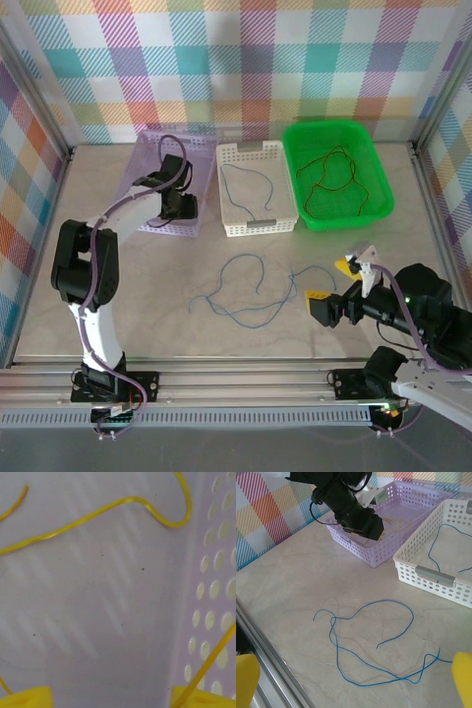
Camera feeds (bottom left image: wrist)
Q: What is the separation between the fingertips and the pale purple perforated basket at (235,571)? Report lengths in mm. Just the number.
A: 72
